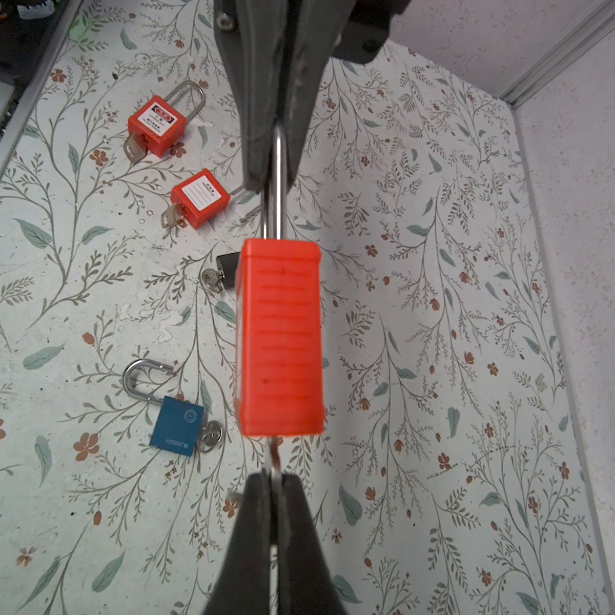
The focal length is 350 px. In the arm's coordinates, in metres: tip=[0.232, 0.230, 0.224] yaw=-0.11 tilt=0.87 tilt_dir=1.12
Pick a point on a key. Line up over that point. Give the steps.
Key: pixel (273, 457)
Going straight down, the gripper lands at: (177, 449)
Offset right in the picture ≈ -0.002 m
Offset up in the picture ≈ 0.010 m, after correcting for the viewing angle (in raw pixels, the point is below the landing spot)
Picture right, in the arm's axes = (cos(yaw), sin(yaw)) = (cos(-0.11), sin(-0.11)) = (0.994, -0.110)
Picture up, in the arm's axes = (-sin(yaw), cos(yaw)) = (0.110, 0.994)
Move = offset right × picture right + offset up × picture up = -0.002 × (0.994, -0.110) + 0.010 × (0.110, 0.994) = (-0.001, 0.010) m
Target = tip + move = (0.232, 0.230) + (-0.001, 0.010) = (0.231, 0.240) m
Length of the move = √((-0.001)² + 0.010²) = 0.010 m
Lined up before the move (within 0.02 m)? 0.010 < 0.02, so yes
